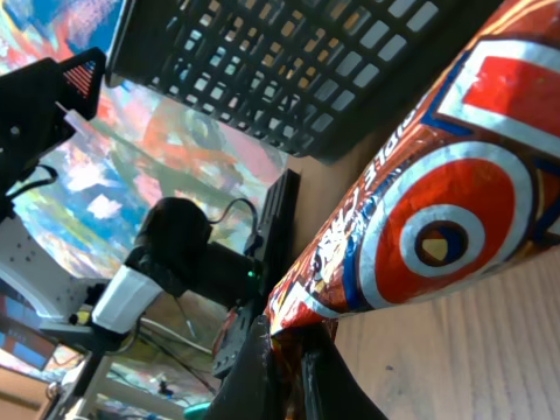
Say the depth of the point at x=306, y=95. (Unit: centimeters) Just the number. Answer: 39.8
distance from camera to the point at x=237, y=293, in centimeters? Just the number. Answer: 42.4
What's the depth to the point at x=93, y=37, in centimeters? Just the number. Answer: 90.9
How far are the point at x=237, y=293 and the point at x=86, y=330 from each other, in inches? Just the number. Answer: 9.9
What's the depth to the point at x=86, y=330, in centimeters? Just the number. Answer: 52.2
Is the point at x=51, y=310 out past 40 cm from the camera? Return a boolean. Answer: True
